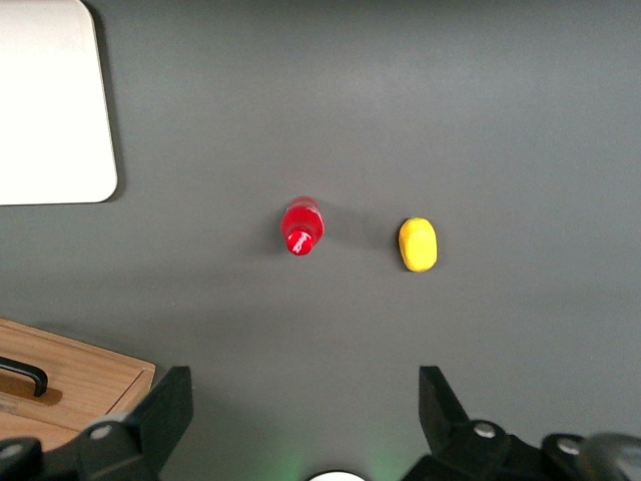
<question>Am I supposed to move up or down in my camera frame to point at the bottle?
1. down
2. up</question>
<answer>2. up</answer>
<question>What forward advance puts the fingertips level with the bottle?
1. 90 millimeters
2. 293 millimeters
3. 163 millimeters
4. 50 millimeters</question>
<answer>2. 293 millimeters</answer>
